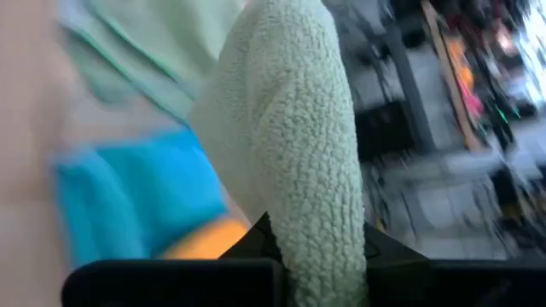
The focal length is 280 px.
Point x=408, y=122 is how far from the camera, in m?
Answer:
2.199
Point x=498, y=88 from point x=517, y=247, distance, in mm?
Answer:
1384
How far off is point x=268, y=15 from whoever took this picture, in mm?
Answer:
87
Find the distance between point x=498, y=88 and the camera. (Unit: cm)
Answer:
226.9
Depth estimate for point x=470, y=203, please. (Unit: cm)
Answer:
261.4
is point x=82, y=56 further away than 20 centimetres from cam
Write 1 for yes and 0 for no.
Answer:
1
